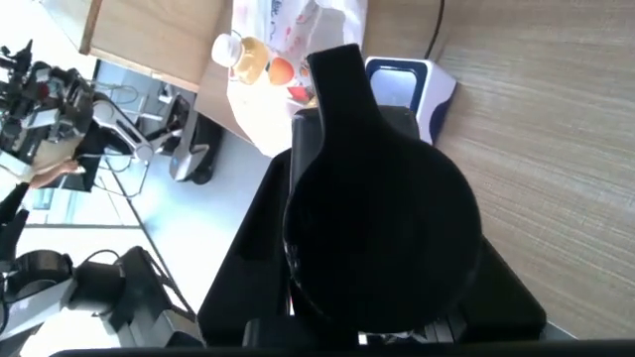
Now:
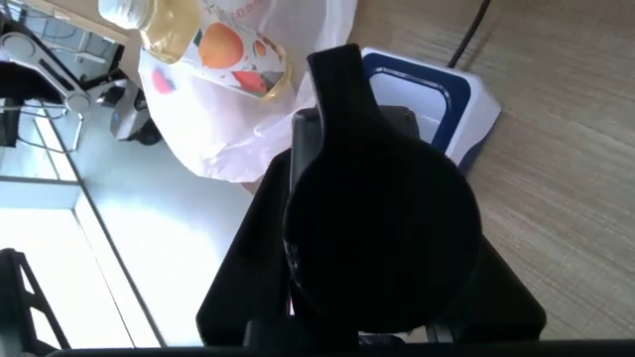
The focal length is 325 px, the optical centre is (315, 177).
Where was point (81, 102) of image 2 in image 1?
[146, 151]
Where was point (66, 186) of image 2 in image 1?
[129, 230]
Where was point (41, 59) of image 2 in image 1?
[117, 120]
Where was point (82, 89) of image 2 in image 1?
[147, 141]
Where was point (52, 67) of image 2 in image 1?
[125, 125]
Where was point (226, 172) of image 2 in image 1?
hidden
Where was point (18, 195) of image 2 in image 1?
[92, 240]
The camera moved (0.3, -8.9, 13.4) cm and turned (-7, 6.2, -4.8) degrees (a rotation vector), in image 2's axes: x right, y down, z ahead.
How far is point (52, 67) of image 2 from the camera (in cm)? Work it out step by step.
In image 1: (125, 125)
Lens distortion: small
Without the rotation = (125, 125) rotated by (7, -6.2, 4.8) degrees = (75, 58)
Shift in x = 75 - 52 = 23 px
Pixels from centre = 75 - 315 = -240 px
Depth = (focal length · move right - pixels from centre · move ahead) / shift = (325 · 0.3 - (-240) · 13.4) / 23 = (97.5 - (-3216)) / 23 = 3313.5 / 23 = 144.1 cm
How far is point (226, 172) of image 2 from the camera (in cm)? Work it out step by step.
In image 1: hidden, so can't triangulate
Depth by eye ≈ 32.4 cm
